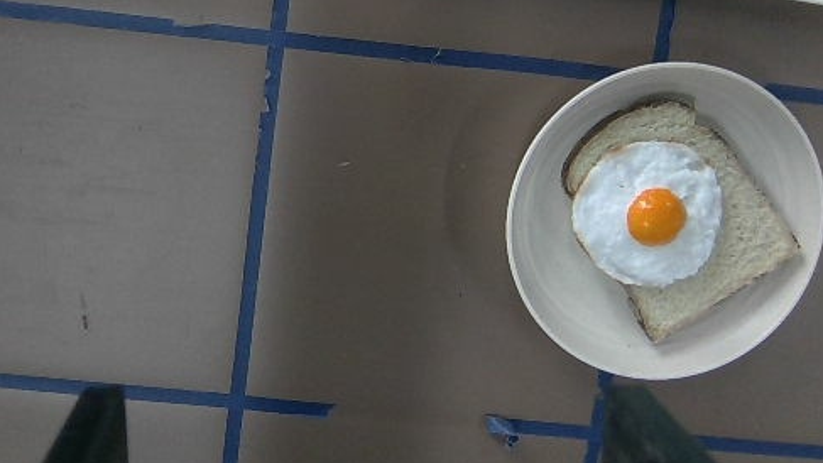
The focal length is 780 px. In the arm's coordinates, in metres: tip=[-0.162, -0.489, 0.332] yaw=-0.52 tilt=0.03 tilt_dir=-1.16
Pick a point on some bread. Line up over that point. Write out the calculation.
Bread: at (756, 244)
Where the gripper would land: (305, 150)
Error right in the image ≈ 0.280 m
Error up in the image ≈ -0.059 m
Image right, in the arm's axes = (cos(yaw), sin(yaw)) = (cos(-0.52), sin(-0.52)) = (0.868, -0.497)
Image up, in the arm's axes = (-sin(yaw), cos(yaw)) = (0.497, 0.868)
Move = error right × image right + error up × image up = 0.280 × (0.868, -0.497) + (-0.059) × (0.497, 0.868) = (0.214, -0.190) m
New position = tip + move = (-0.162, -0.489) + (0.214, -0.190) = (0.052, -0.679) m
Distance to move = √(0.214² + (-0.190)²) = 0.286 m
Lined up already (within 0.02 m)? 0.286 ≥ 0.02, so no
